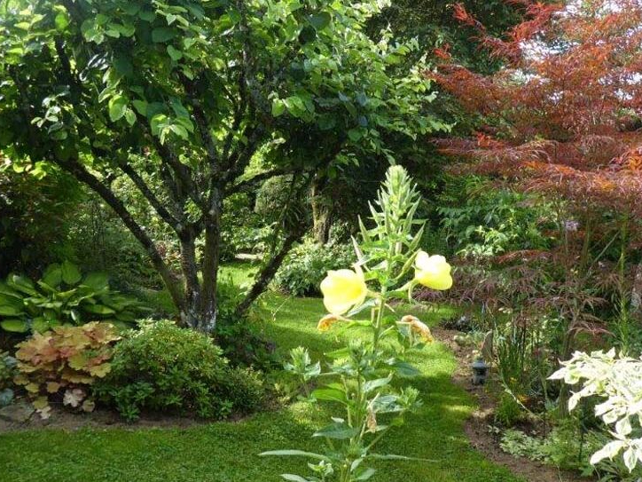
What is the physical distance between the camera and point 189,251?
455 centimetres

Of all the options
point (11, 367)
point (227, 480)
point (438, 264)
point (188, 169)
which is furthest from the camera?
point (188, 169)

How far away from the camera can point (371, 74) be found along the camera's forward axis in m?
4.26

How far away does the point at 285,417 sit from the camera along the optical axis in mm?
3938

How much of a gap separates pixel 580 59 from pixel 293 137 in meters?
2.05

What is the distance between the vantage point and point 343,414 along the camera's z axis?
404cm

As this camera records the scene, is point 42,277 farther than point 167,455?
Yes

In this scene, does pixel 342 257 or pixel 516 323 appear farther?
pixel 342 257

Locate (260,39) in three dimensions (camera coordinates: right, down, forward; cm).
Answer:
(-41, -136, 392)

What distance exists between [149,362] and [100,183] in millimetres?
1540

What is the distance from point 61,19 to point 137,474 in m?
2.57

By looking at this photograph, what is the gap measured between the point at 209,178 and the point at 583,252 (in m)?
2.79

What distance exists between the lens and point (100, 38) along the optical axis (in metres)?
2.97

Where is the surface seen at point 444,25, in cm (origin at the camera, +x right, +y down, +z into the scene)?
(206, -358, 965)

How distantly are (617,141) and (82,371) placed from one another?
3.85 m

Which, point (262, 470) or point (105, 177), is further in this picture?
point (105, 177)

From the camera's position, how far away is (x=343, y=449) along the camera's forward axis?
5.43 ft

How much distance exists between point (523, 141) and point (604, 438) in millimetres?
2073

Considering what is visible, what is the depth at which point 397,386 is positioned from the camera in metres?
4.48

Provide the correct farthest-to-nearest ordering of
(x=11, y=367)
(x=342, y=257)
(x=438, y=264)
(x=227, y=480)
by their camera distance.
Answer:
1. (x=342, y=257)
2. (x=11, y=367)
3. (x=227, y=480)
4. (x=438, y=264)

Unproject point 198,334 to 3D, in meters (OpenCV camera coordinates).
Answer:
(-0.86, 0.65, 4.07)

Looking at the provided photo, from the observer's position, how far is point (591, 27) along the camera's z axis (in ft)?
13.5

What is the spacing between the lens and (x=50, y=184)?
5410 millimetres
